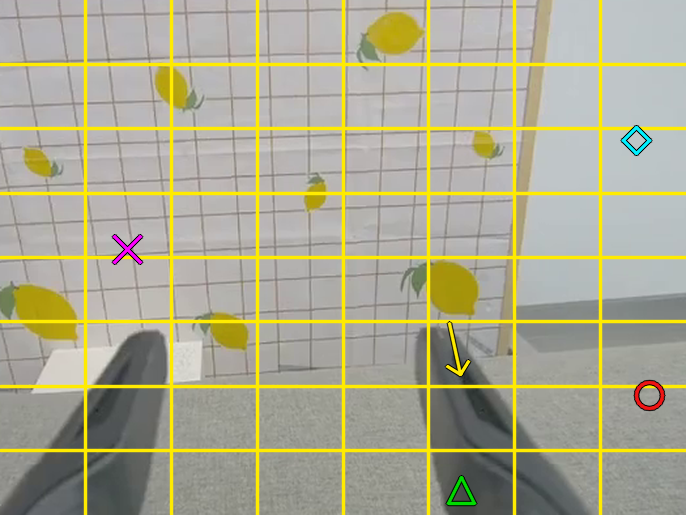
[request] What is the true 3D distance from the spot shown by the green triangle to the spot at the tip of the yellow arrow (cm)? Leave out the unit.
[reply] 2.0
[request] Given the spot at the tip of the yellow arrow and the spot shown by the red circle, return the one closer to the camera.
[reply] spot at the tip of the yellow arrow
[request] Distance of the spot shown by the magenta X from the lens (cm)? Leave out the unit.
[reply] 86.2
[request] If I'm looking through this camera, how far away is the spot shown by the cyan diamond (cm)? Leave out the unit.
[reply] 113.3
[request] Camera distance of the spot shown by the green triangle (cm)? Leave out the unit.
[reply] 9.1
